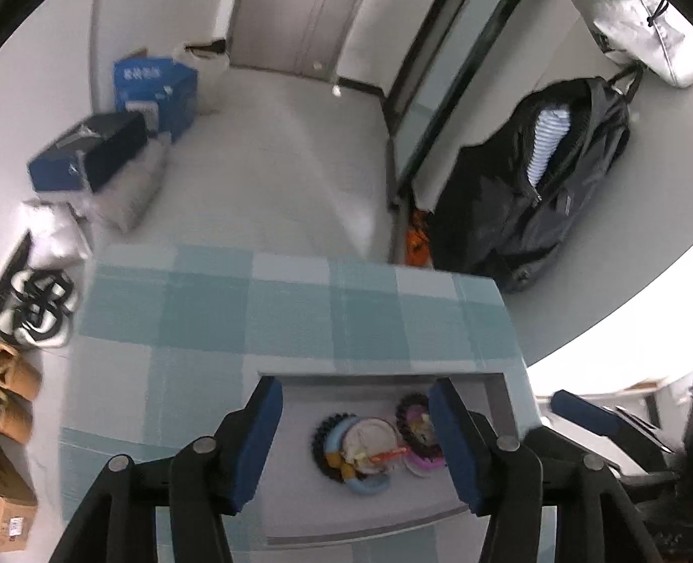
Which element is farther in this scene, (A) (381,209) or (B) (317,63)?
(B) (317,63)

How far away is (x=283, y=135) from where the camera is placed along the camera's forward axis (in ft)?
4.180

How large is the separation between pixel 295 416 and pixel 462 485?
15.9 centimetres

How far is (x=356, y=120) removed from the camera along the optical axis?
5.242 ft

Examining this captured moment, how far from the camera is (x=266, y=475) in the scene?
0.172 m

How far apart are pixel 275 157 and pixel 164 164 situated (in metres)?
0.439

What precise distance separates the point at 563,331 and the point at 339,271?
39.0 centimetres

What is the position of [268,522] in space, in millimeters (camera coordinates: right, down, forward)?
(-53, 156, 153)

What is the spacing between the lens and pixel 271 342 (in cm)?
23.4

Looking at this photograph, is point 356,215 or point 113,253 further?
point 356,215

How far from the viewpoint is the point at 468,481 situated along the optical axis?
0.064 m

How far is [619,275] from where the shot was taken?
31.8 cm

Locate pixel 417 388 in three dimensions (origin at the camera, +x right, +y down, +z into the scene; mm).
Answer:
(52, 78, 214)

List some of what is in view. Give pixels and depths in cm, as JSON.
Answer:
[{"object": "shallow grey box", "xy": [305, 489], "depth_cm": 17.4}, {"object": "floor stand blue boxes", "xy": [154, 88], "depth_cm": 80.2}, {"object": "black backpack", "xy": [546, 178], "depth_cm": 36.9}, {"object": "teal checked tablecloth", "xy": [264, 318], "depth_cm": 24.5}]

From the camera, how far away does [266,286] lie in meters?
0.263

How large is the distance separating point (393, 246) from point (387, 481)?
882 mm

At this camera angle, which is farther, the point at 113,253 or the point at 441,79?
the point at 441,79

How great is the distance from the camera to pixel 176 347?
20.6cm
